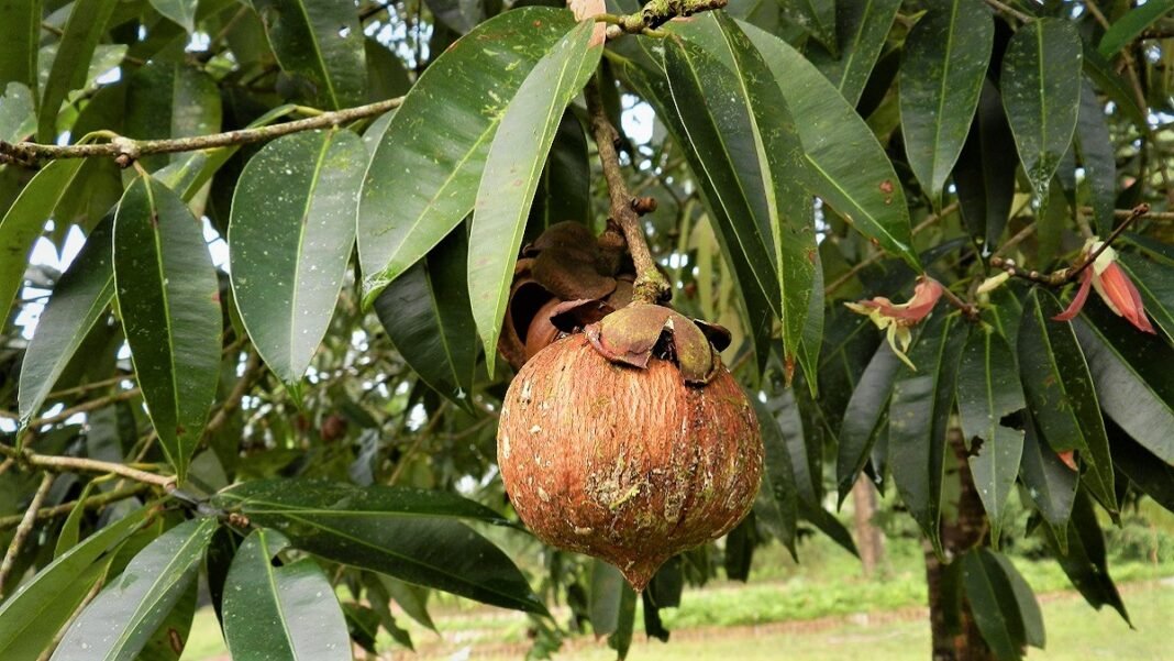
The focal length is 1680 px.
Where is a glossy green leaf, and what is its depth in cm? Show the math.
Location: (749, 164)
Opposite edges: (700, 19), (792, 364)
Span in pixels = sqrt((792 - 700)^2 + (364 - 19)^2) = 357 px
Physical span ≈ 13.8 cm
Depth = focal length * physical span / span in pixels = 1680 * 13.8 / 357 = 64.9 cm
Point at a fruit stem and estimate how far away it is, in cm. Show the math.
Location: (623, 202)
Opposite edges: (588, 83), (654, 300)
Span in pixels = sqrt((654 - 588)^2 + (300 - 83)^2) = 227 px
Physical span ≈ 9.0 cm
Depth = focal length * physical span / span in pixels = 1680 * 9.0 / 227 = 66.6 cm
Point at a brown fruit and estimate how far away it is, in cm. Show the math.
Location: (629, 441)
Opposite edges: (502, 414), (761, 472)
Span in pixels = sqrt((761 - 502)^2 + (472 - 414)^2) = 265 px
Physical span ≈ 9.8 cm
Depth = focal length * physical span / span in pixels = 1680 * 9.8 / 265 = 62.1 cm
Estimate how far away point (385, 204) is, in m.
0.64
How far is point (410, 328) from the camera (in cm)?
79.8
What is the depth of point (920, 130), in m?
0.80
